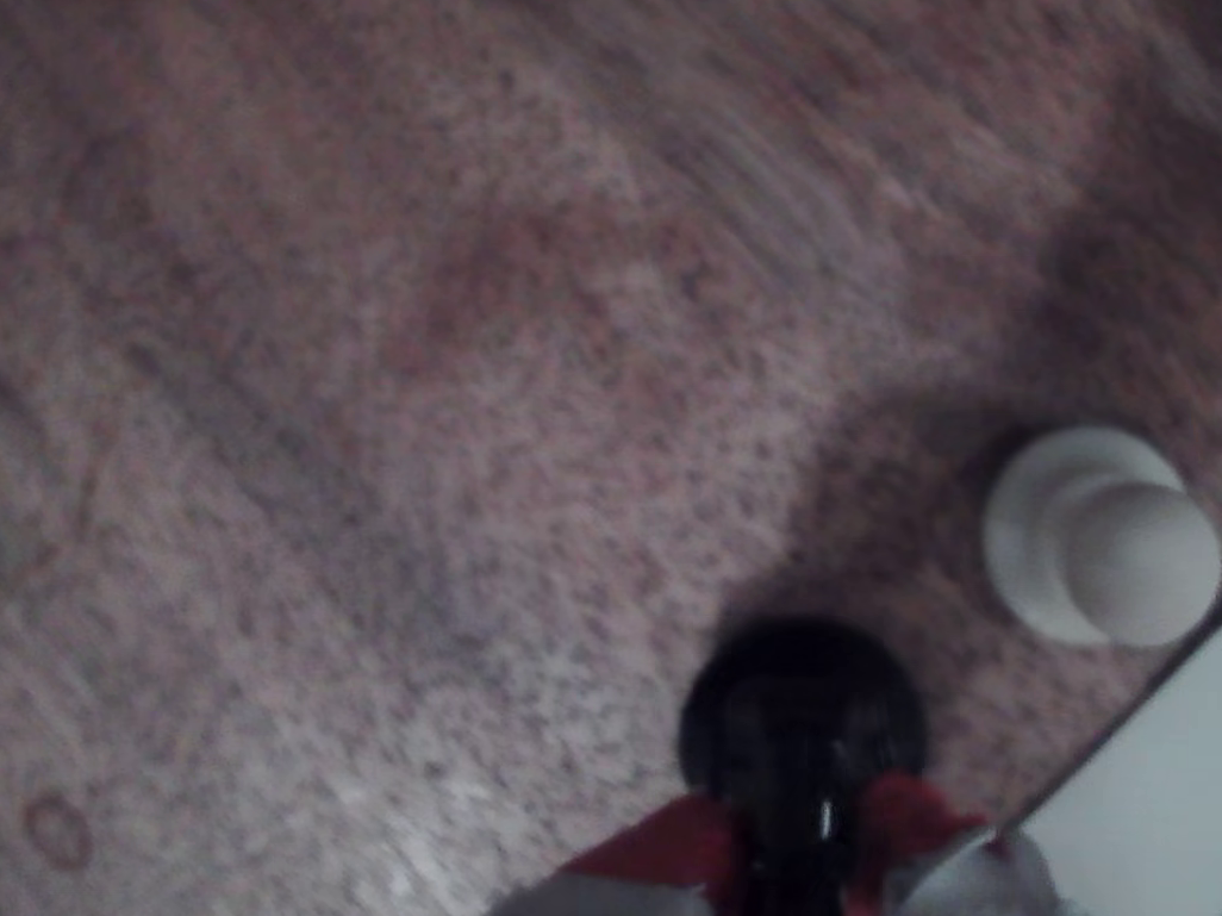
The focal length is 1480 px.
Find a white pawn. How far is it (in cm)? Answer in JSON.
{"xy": [1096, 530], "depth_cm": 11.8}
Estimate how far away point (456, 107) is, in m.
0.127
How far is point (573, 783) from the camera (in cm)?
13.2
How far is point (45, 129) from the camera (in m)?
0.130
